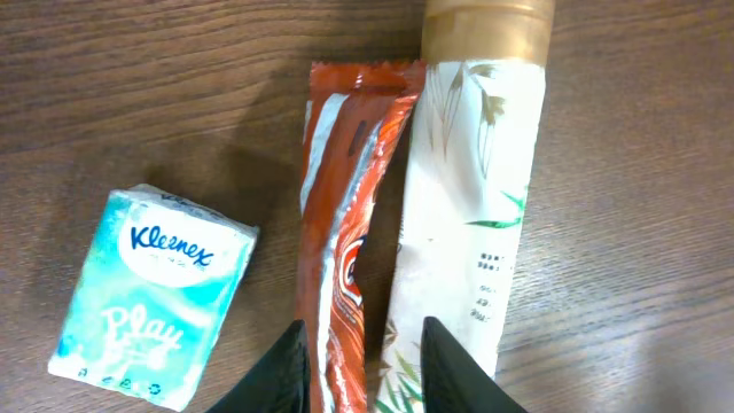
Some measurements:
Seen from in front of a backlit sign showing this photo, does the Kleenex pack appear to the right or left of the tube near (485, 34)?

left

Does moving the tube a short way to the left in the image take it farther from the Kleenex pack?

no

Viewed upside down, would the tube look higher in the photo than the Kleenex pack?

no

